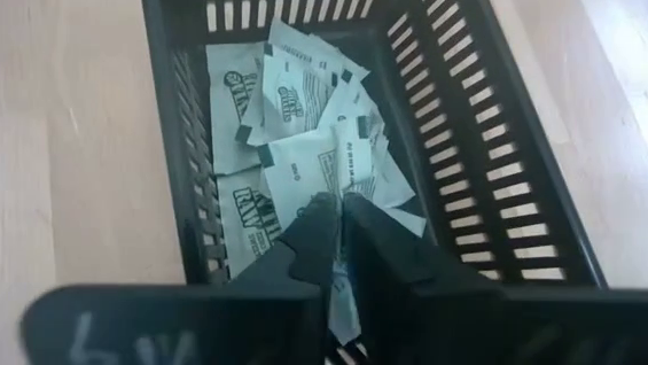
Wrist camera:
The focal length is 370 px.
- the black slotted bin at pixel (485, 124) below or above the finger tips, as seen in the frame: above
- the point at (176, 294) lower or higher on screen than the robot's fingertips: lower
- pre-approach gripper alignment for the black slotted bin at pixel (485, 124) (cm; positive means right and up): (5.5, 2.1)
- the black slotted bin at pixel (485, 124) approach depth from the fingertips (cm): 3.2
